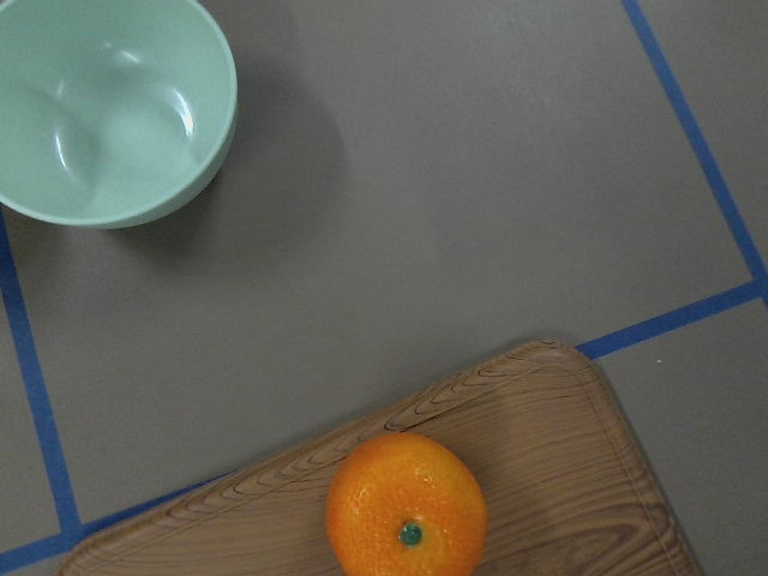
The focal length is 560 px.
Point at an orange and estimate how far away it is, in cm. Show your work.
Pixel: (406, 504)
Opposite edges: (327, 504), (484, 504)
Apparent span = 484 - 327 = 157 px
Actual span ≈ 6.6 cm
Depth = focal length × actual span / apparent span = 560 × 6.6 / 157 = 23.5 cm
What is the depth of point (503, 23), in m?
0.345
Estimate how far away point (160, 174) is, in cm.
30.7
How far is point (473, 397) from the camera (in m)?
0.285
